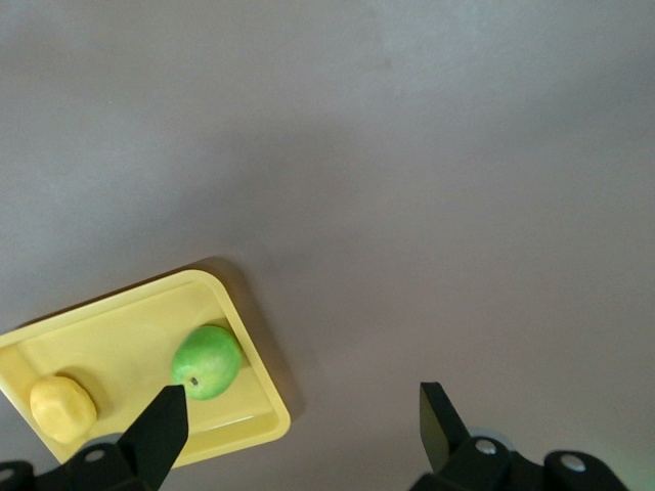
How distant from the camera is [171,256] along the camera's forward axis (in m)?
0.47

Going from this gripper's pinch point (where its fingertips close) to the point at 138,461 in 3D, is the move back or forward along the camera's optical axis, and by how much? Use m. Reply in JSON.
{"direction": "back", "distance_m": 0.051}

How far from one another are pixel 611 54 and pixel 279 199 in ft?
1.21

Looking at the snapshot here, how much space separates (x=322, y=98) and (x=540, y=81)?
0.22m

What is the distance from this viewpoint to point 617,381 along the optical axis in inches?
20.76

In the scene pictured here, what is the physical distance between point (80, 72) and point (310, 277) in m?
0.33

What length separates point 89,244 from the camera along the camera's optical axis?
465 mm

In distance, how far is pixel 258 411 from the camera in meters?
0.55

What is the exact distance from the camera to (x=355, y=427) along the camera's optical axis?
0.56 meters

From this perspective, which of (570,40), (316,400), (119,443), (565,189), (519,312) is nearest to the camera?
(119,443)

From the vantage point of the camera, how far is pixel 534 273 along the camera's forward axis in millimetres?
473

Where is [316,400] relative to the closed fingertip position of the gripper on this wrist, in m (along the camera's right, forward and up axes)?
(-0.007, 0.379, -0.151)

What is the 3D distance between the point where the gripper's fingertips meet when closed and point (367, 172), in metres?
0.31

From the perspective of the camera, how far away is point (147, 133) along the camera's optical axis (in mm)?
420

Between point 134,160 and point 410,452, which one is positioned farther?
point 410,452

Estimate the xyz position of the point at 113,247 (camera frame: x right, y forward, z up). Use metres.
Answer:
(-0.256, 0.465, 0.000)

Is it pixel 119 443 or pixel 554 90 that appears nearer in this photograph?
pixel 119 443

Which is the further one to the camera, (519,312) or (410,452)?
(410,452)

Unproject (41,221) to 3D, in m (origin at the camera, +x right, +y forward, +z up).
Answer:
(-0.335, 0.455, 0.030)

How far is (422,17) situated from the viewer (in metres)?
0.38

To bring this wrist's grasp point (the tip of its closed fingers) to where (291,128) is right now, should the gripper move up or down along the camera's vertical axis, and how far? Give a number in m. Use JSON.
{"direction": "up", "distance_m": 0.185}

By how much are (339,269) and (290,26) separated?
263 mm

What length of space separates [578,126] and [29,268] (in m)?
0.65

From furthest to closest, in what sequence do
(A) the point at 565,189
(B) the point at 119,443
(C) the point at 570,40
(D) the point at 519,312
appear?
(D) the point at 519,312 > (A) the point at 565,189 > (C) the point at 570,40 > (B) the point at 119,443

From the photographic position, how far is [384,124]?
1.362 feet

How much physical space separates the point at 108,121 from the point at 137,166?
53mm

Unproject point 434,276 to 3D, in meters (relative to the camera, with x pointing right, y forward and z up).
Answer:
(0.125, 0.476, -0.036)
